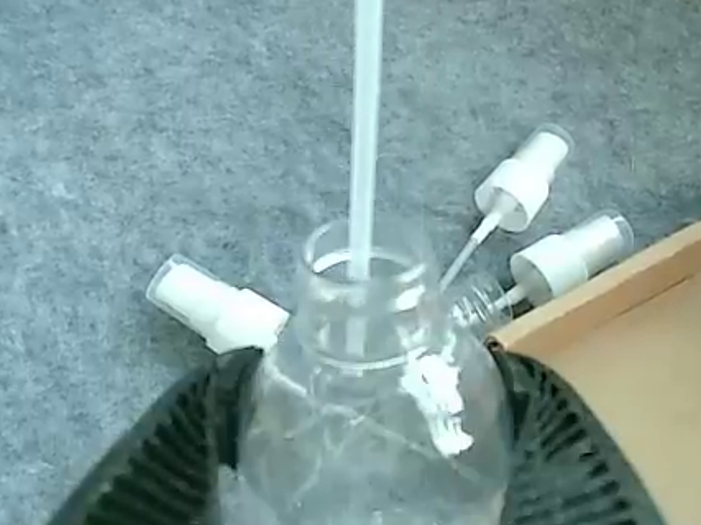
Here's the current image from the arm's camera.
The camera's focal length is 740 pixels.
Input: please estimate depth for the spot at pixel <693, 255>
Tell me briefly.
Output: Looks like 240mm.
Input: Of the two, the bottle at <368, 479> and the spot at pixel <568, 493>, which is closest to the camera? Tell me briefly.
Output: The spot at pixel <568, 493> is nearer the lens.
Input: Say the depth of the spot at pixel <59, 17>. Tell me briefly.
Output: The spot at pixel <59, 17> sits about 309mm away.
